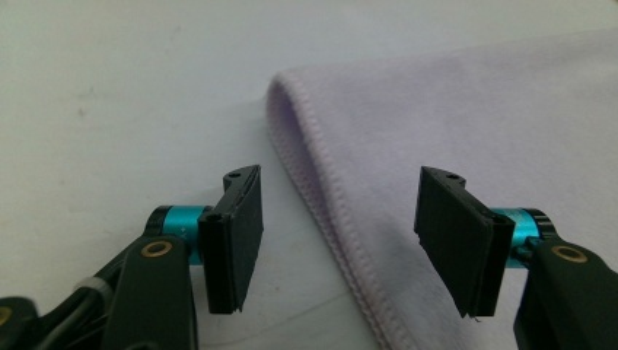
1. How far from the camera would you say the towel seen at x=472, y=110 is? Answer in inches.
6.7 in
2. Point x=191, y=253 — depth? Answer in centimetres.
7.1 cm
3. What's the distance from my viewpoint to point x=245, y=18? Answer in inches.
6.7 in
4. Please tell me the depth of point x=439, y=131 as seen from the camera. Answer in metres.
0.155 m
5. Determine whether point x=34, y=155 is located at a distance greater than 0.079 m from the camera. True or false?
true
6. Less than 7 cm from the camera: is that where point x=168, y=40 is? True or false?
false
